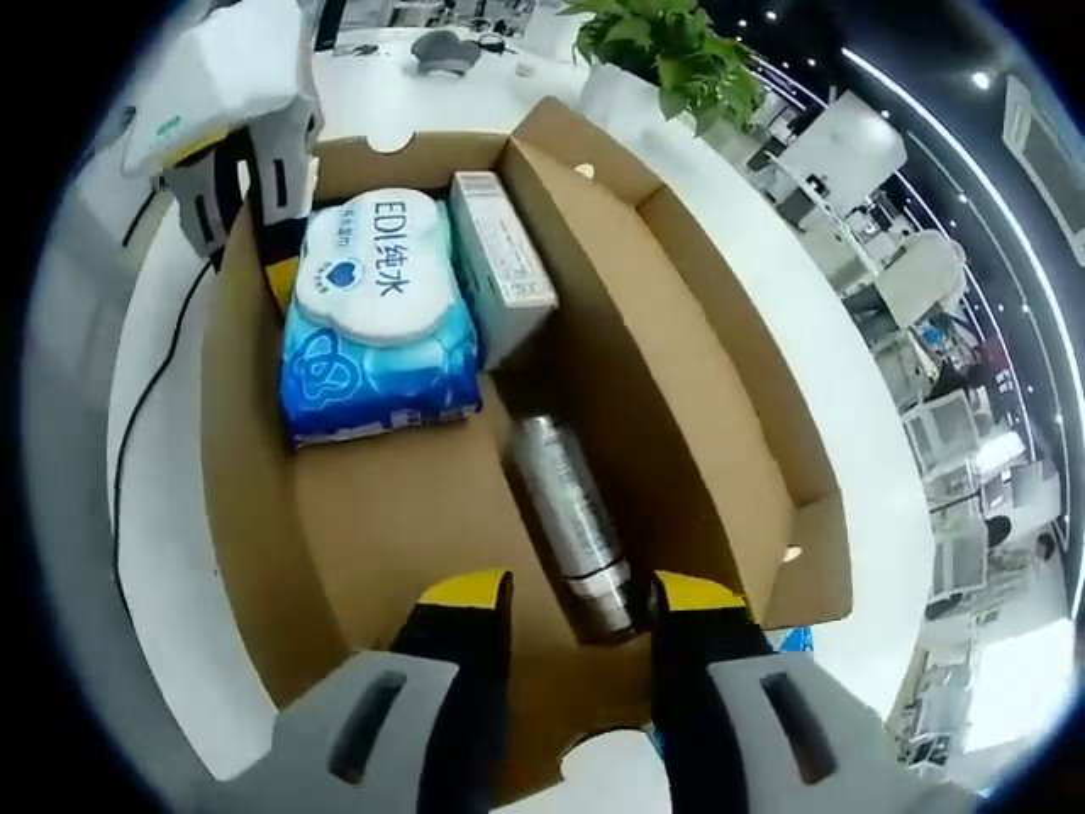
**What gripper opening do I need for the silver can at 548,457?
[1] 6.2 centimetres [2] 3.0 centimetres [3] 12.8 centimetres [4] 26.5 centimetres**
[2] 3.0 centimetres

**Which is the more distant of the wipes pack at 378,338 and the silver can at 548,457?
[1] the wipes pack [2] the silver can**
[2] the silver can

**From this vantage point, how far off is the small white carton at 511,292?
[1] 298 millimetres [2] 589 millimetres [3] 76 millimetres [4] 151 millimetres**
[4] 151 millimetres

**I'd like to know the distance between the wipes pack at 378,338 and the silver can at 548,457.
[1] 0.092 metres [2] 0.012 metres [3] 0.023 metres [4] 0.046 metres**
[1] 0.092 metres

